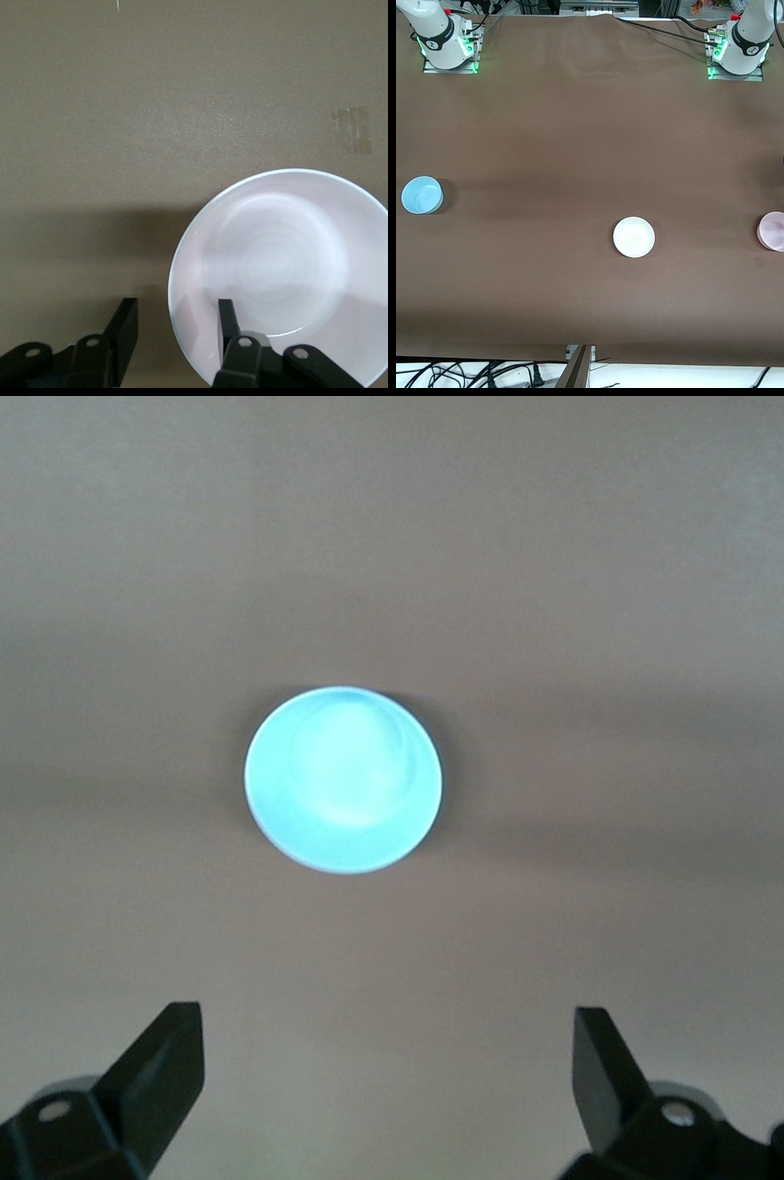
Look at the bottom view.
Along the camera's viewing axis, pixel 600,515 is 0.367 meters out.
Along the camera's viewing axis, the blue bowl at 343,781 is 0.431 meters out.
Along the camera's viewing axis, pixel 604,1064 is 0.118 meters out.
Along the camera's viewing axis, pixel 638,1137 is 0.096 meters out.
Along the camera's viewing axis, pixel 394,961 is 0.482 meters out.
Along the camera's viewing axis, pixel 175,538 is 0.388 meters out.
